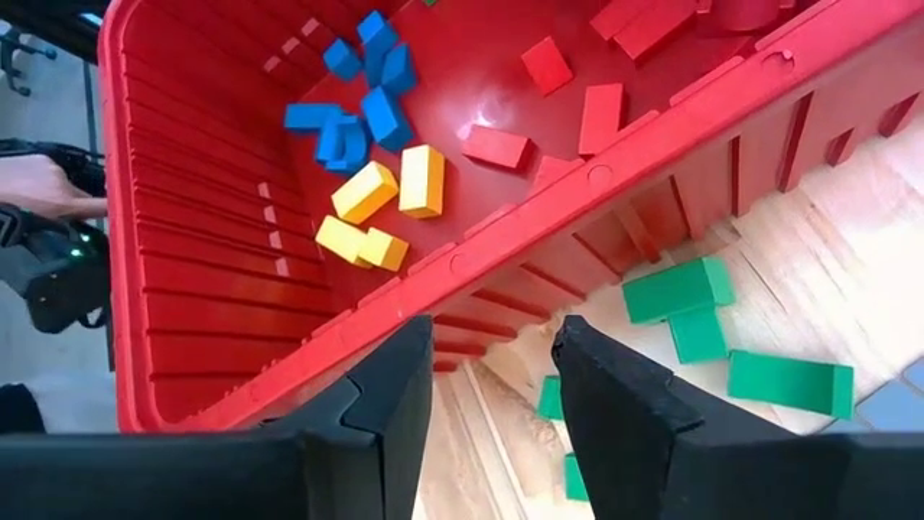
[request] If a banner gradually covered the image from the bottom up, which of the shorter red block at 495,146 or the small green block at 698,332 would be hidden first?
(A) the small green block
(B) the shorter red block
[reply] A
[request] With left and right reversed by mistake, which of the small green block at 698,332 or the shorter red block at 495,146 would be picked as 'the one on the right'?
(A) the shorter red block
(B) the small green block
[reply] A
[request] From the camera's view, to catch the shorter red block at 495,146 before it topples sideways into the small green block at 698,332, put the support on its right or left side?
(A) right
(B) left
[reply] A
